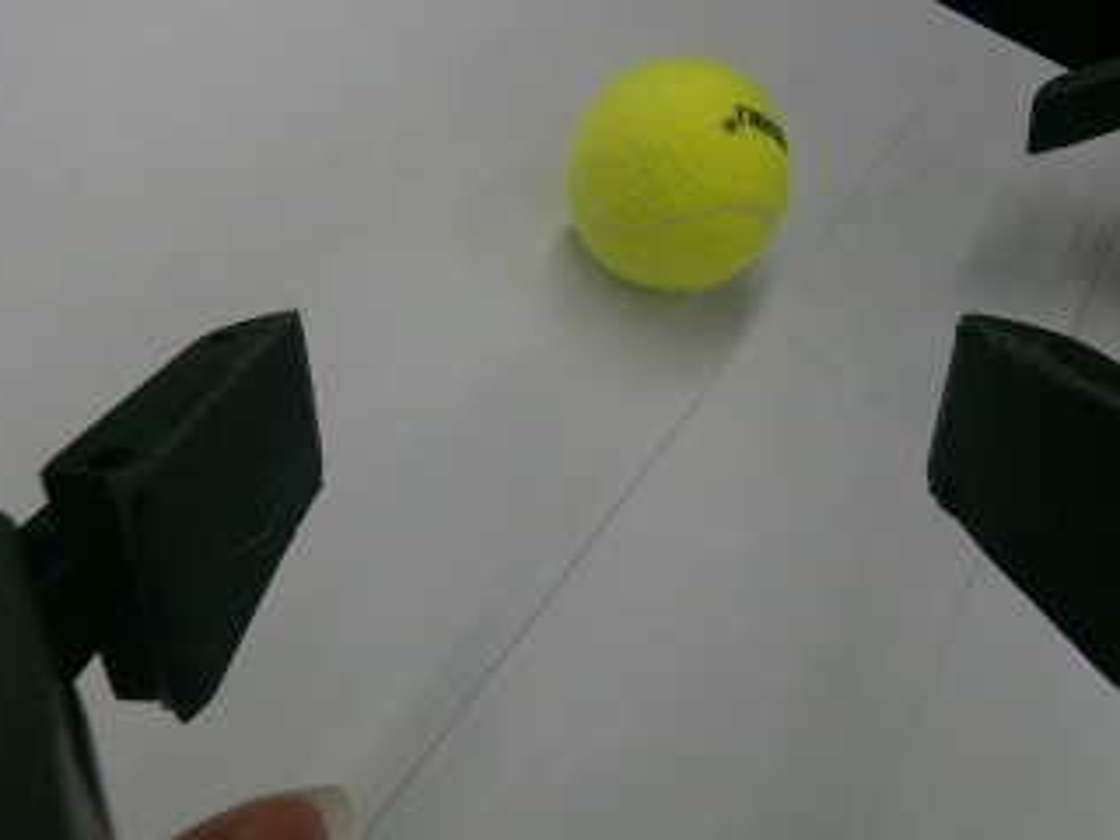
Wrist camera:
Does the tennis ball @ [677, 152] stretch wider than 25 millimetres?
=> yep
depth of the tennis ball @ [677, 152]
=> 197 millimetres
